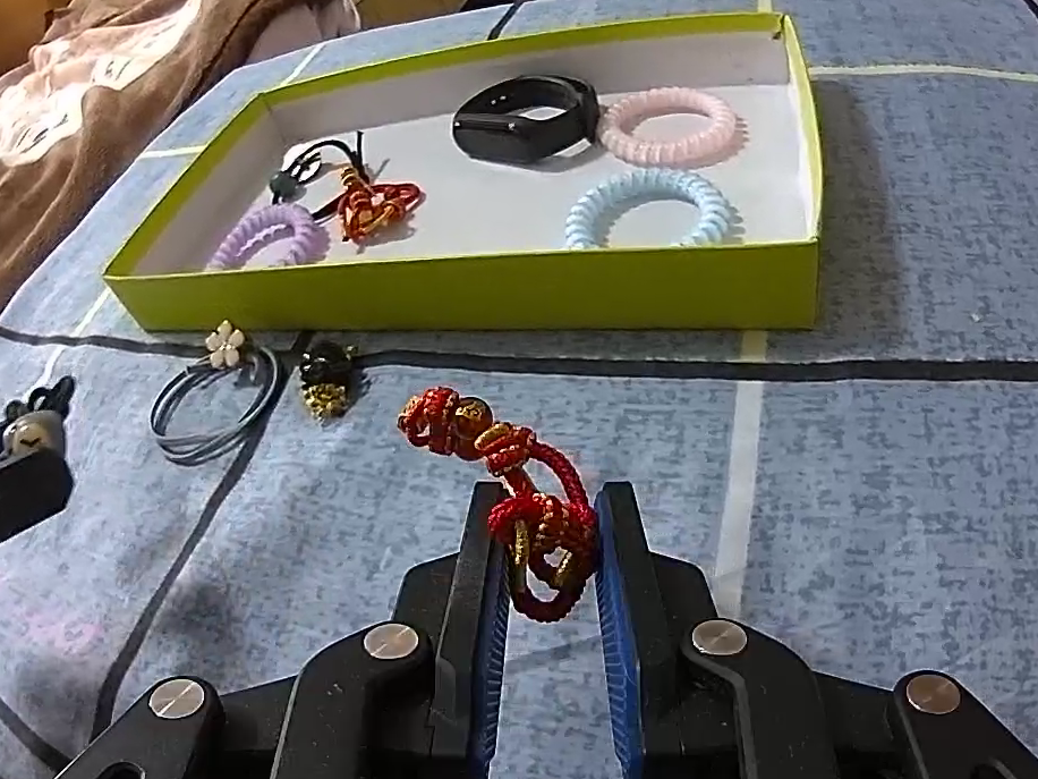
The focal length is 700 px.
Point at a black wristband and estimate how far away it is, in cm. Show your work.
Location: (491, 129)
Opposite edges: (454, 120), (598, 120)
Span in pixels = 598 − 454 = 144 px
Physical span ≈ 6.0 cm
Depth = focal length × physical span ÷ span in pixels = 700 × 6.0 ÷ 144 = 29.2 cm
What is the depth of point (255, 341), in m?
0.247
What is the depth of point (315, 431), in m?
0.208
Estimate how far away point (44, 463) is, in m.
0.144
